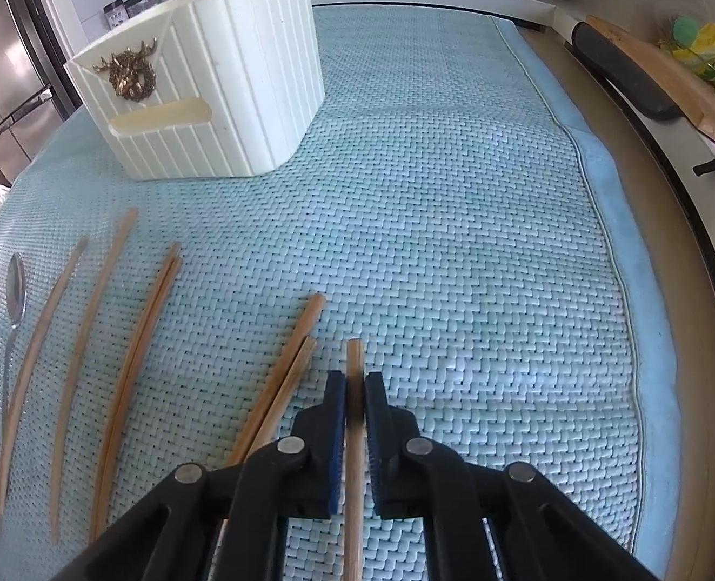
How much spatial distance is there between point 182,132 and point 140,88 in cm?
4.3

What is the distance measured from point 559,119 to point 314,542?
0.34 meters

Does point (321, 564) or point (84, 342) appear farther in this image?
point (84, 342)

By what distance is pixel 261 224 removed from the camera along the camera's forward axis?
18.1cm

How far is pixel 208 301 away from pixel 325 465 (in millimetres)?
120

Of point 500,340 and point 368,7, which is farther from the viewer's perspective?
point 368,7

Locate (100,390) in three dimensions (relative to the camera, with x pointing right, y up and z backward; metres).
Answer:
(-0.143, -0.056, -0.138)

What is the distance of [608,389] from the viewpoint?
0.405 feet

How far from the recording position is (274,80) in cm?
15.9

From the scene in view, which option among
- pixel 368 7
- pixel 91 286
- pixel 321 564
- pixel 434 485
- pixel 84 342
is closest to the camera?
pixel 434 485

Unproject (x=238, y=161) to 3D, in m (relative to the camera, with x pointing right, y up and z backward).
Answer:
(-0.075, 0.082, -0.190)

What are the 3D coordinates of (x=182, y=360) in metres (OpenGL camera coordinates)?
(-0.087, -0.034, -0.146)

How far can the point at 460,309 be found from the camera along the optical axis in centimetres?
15.0

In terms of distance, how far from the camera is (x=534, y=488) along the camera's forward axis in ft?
0.18

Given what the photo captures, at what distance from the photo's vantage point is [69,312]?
0.535 feet

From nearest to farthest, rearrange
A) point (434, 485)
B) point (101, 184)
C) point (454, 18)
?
point (434, 485) → point (101, 184) → point (454, 18)

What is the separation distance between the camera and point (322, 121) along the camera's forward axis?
228 mm

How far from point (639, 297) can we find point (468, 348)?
118 millimetres

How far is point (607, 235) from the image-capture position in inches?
6.49

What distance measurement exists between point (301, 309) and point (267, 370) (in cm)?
3.3

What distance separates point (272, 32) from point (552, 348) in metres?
0.22

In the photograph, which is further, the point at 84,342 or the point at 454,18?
the point at 454,18

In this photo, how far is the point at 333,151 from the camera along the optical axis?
0.699ft
